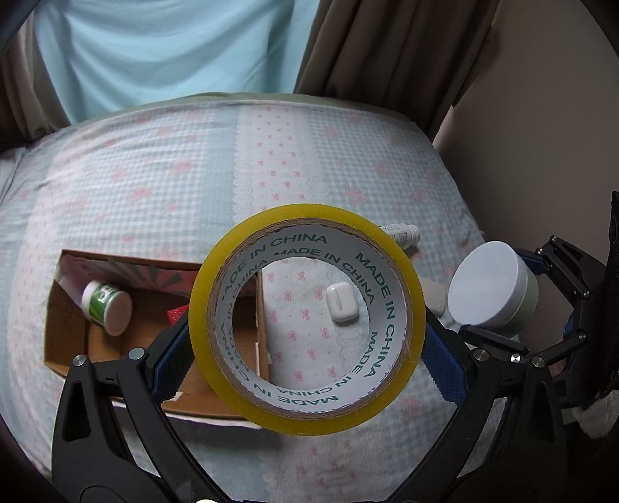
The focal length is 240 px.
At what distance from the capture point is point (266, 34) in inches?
24.34

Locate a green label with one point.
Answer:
[106, 308]

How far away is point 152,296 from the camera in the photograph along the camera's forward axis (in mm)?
296

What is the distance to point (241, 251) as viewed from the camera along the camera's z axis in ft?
0.295

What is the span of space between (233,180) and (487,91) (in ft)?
2.751

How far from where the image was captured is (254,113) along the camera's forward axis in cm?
55.9

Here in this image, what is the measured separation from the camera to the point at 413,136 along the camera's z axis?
644 mm

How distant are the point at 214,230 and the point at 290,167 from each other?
0.205 m

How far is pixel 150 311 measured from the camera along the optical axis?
0.936ft

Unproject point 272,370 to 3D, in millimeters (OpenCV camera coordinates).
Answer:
(-51, 185, 290)

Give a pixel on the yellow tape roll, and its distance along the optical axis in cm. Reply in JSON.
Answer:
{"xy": [308, 319], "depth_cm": 33.8}

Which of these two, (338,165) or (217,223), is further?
(338,165)

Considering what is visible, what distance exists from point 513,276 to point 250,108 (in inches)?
25.80

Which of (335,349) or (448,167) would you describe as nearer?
(335,349)

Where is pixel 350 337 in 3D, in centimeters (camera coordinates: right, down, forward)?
(6.1, 15.1, 33.1)

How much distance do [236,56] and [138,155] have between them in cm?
55.2

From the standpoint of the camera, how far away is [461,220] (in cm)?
50.1

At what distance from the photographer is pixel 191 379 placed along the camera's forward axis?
0.802 ft

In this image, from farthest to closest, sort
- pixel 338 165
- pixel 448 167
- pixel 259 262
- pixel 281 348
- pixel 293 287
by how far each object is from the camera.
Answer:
pixel 448 167 > pixel 338 165 > pixel 293 287 > pixel 281 348 > pixel 259 262
